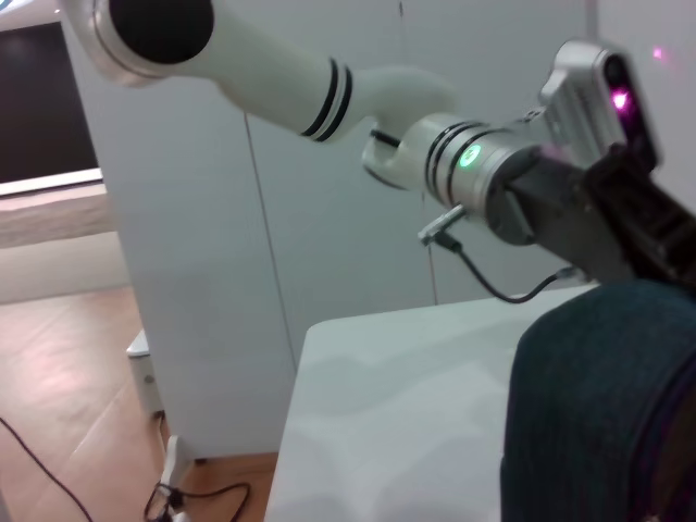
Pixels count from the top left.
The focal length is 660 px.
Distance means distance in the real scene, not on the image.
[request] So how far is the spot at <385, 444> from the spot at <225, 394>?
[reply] Approx. 128.9 cm
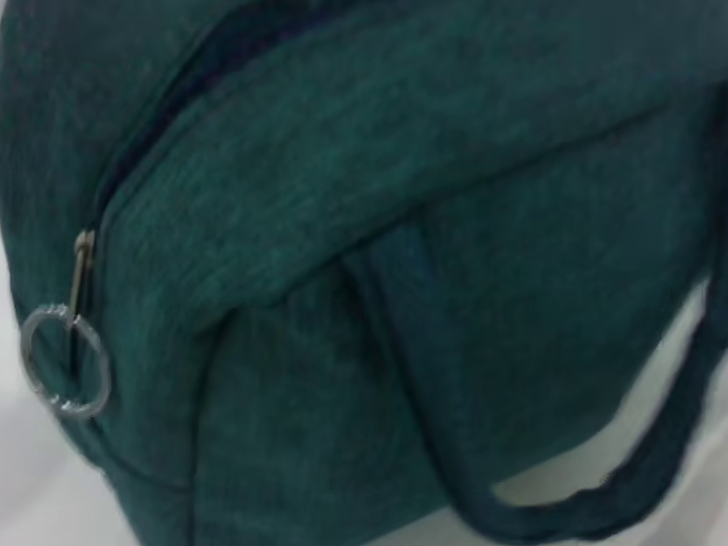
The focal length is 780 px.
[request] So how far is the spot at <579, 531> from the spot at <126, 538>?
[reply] Approx. 17.7 cm
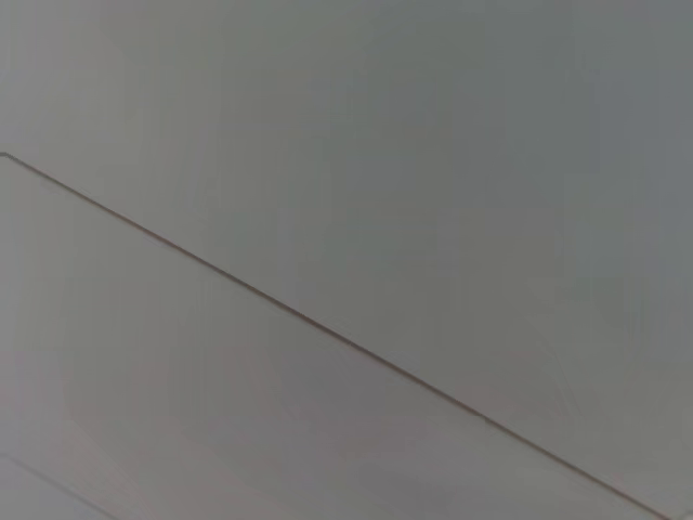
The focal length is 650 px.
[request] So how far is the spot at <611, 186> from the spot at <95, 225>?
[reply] Approx. 33.5 cm
